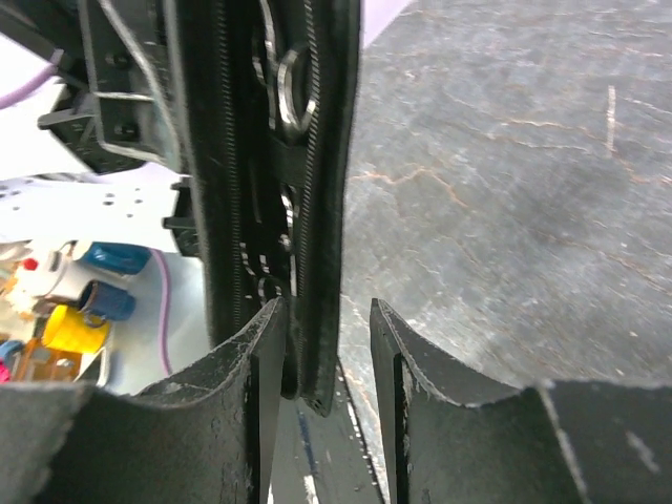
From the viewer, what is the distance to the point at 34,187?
0.415 metres

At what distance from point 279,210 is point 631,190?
0.910ft

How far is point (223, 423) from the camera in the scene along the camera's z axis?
62mm

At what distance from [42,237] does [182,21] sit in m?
0.410

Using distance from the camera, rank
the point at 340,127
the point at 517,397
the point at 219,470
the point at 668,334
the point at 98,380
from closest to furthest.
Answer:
1. the point at 517,397
2. the point at 219,470
3. the point at 340,127
4. the point at 668,334
5. the point at 98,380

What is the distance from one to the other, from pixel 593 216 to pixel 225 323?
0.280 meters

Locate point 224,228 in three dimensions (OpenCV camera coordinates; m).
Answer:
(-0.040, -0.009, 0.148)

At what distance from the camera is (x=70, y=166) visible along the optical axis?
32.1 centimetres

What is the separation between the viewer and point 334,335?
16.3 cm

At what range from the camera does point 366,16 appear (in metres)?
0.611

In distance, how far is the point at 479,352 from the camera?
321mm

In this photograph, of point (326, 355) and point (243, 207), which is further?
point (326, 355)

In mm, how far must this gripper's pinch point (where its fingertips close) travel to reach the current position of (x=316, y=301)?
6

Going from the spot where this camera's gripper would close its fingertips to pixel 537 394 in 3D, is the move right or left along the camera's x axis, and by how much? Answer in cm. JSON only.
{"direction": "right", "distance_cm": 2.0}

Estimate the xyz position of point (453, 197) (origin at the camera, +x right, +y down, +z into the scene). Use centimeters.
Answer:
(11.5, -5.3, 39.6)

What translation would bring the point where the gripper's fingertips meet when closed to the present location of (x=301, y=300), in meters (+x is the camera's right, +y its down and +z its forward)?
(-0.010, -0.003, 0.005)

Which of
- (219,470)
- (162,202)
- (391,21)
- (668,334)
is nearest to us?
(219,470)

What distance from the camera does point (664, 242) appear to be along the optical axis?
0.885 ft

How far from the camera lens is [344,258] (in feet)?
1.515

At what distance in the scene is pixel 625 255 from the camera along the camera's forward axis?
11.07 inches

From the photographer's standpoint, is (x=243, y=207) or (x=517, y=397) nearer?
(x=517, y=397)

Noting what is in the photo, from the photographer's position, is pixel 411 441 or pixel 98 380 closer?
pixel 411 441

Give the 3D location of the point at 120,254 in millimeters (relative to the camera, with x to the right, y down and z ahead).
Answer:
(-397, 3, 757)

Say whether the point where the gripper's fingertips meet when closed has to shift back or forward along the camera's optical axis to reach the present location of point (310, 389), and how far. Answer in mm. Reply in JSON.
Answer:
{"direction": "forward", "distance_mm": 35}

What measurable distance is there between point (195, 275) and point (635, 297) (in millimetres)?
581

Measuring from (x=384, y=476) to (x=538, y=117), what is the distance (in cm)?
33.9

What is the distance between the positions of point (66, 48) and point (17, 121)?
0.105 m
